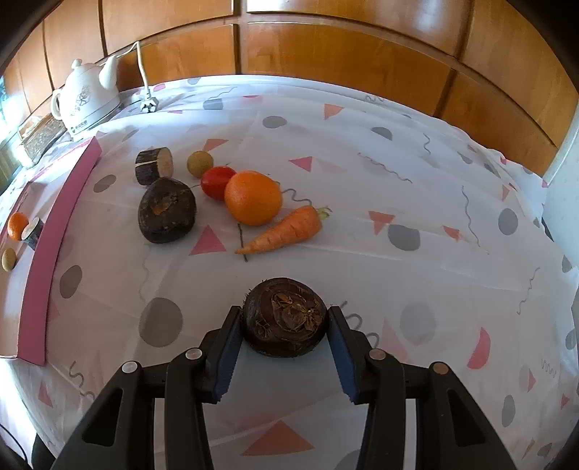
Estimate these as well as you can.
Operator: Say whether point column 385, row 330 sits closer to the lens than the small yellow fruit located at column 200, row 163 does.
Robot: Yes
Operator: What's the depth of the patterned tablecloth located at column 398, row 181 in this frame in mm?
Robot: ~206 millimetres
Operator: Estimate depth: the carrot located at column 286, row 231. (Unit: mm)
Robot: ~144 millimetres
Operator: what depth is the dark brown round fruit located at column 285, row 315 at
(Unit: mm)
Robot: ~104 millimetres
Operator: If you measured straight from the tomato located at column 217, row 182 to the carrot located at column 286, row 231 with a ruler, what would you get in mm?
Robot: ~69 millimetres
Operator: Could you estimate how far the tomato located at column 217, row 182 is from the camera in mm?
Robot: ~160 millimetres
Operator: How far is point column 130, row 121 from me, looking through this camera in mm?
Robot: ~247 millimetres
Operator: Compute the norm of the vector from the dark brown round fruit located at column 285, row 315 to the patterned tablecloth located at column 398, row 181. (Unit: mm)
Robot: ~191 millimetres
